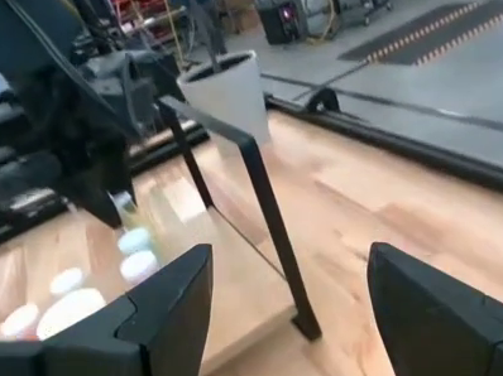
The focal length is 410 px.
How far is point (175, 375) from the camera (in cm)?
7.5
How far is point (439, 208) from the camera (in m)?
0.405
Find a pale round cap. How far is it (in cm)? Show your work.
Location: (67, 282)
Edges: (51, 288), (82, 274)
Apparent size = √((82 - 51)² + (288 - 274)²) = 34 px
Real size ≈ 2.5 cm
Depth = focal length · real size / apparent size = 410 · 2.5 / 34 = 30.1 cm
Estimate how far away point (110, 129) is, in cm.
34.9
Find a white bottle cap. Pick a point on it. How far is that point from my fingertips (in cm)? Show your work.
Where the fingertips would meet: at (290, 261), depth ≈ 10.9 cm
White bottle cap: at (140, 265), depth ≈ 30.4 cm
Forward = object depth - fingertip depth = 30.4 - 10.9 = 19.5 cm
Right of the fingertips ≈ -9.1 cm
Down from the fingertips ≈ 3.7 cm
Total distance = √(forward² + right² + down²) = √(19.5² + (-9.1)² + 3.7²) = 21.8 cm
